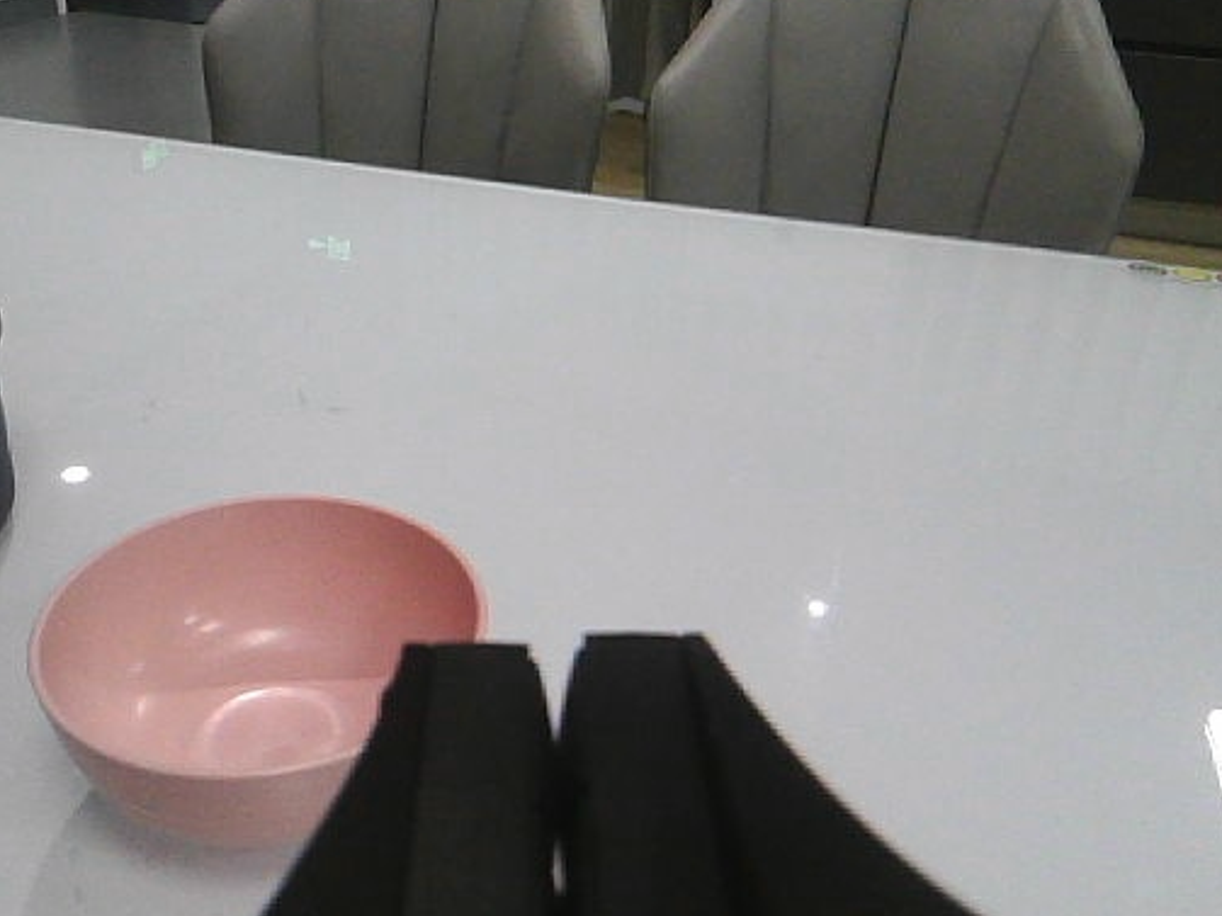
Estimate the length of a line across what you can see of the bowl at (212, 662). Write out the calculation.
Actual size ≈ 13.1 cm
Edges: (109, 798), (363, 504)
Size in the image = sqrt((363 - 109)^2 + (798 - 504)^2) = 389 px
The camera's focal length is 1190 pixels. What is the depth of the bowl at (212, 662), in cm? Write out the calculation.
Depth = focal length * actual size / size in the image = 1190 * 13.1 / 389 = 40.1 cm
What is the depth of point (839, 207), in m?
1.313
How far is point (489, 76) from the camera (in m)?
1.378
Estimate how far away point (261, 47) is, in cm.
136.9
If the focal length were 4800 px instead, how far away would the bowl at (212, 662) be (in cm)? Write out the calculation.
Depth = focal length * actual size / size in the image = 4800 * 13.1 / 389 = 161.6 cm
